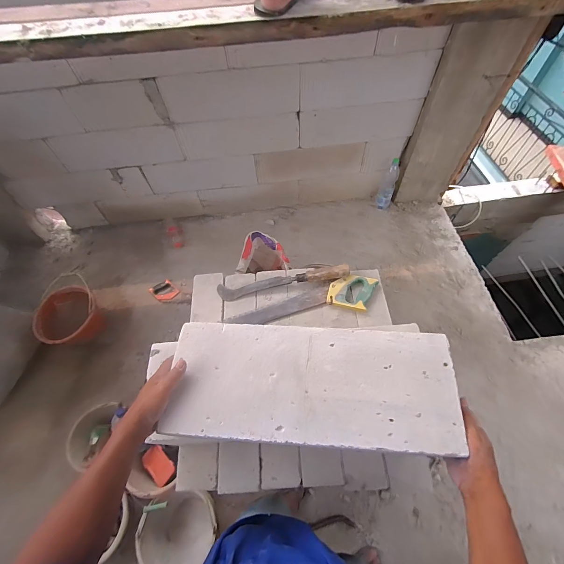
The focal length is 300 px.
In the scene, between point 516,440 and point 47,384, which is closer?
point 516,440

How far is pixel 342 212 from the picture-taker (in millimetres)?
1922

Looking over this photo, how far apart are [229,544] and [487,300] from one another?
159.7 centimetres

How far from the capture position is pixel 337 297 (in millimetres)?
901

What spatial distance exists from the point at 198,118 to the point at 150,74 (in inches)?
9.98

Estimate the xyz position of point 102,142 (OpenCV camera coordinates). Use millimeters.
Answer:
(-852, -665, 1413)

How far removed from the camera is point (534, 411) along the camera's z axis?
1.271 m

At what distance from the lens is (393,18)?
76.3 cm

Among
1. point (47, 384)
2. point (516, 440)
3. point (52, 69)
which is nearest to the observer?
point (52, 69)

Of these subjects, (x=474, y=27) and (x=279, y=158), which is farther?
(x=279, y=158)

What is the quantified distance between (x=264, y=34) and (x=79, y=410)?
1.706m

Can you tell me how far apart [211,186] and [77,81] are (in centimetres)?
72.0

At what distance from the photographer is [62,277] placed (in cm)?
154.1

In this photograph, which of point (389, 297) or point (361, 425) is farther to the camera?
point (389, 297)

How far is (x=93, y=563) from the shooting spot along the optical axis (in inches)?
14.92

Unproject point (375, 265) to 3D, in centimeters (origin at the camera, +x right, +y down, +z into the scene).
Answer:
(52.3, -9.0, 165.8)

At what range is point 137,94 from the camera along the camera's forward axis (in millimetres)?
1236

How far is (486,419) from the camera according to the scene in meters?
1.278

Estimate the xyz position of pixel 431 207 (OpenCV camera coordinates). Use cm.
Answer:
(95.5, -47.8, 189.6)

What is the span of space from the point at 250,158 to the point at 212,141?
0.219m

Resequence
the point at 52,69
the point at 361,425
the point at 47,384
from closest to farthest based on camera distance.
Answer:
the point at 361,425
the point at 52,69
the point at 47,384

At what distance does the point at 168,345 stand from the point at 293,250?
120.6cm

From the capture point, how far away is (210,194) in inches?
70.07
